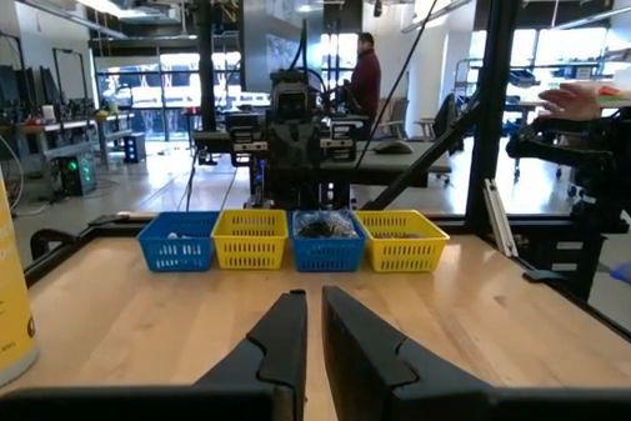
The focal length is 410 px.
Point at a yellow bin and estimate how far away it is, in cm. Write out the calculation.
Pixel: (399, 254)
Opposite edges: (367, 241), (447, 241)
Size in the image = 447 - 367 = 80 px
True size: about 11.0 cm
Distance from the camera = focal length * true size / size in the image = 410 * 11.0 / 80 = 56.4 cm
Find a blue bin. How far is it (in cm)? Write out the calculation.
Pixel: (174, 255)
Opposite edges: (140, 243), (211, 241)
Size in the image = sqrt((211 - 140)^2 + (243 - 241)^2) = 71 px
True size: about 10.4 cm
Distance from the camera = focal length * true size / size in the image = 410 * 10.4 / 71 = 60.1 cm
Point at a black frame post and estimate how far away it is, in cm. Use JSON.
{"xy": [487, 100], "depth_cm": 66.8}
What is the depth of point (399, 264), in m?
0.578
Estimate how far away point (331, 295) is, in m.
0.099
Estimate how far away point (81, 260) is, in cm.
66.5
